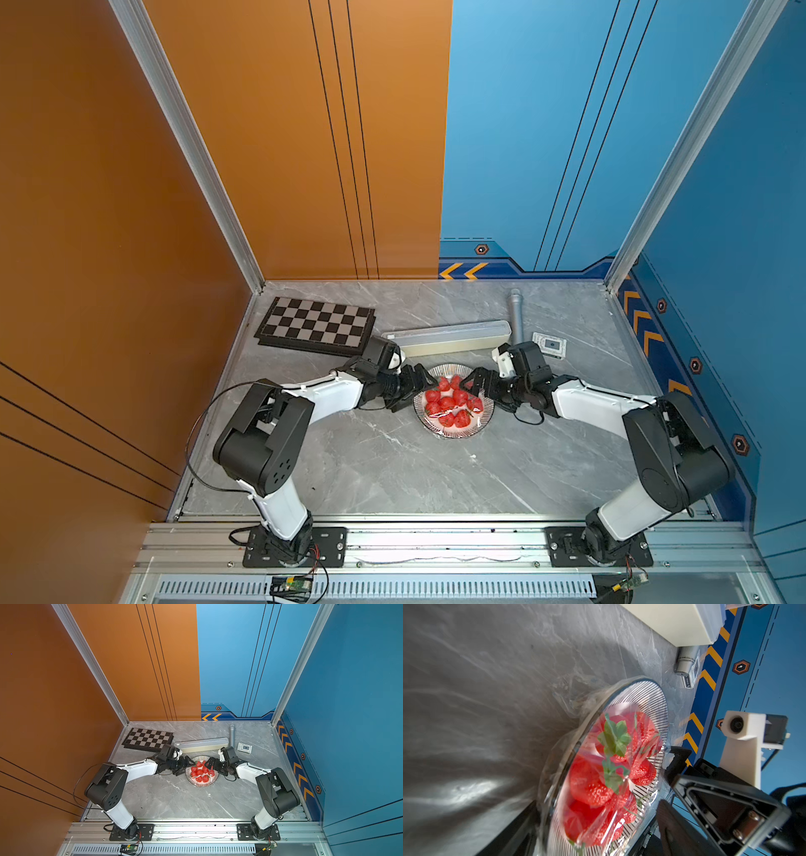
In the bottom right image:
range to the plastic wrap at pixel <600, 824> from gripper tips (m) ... 0.021
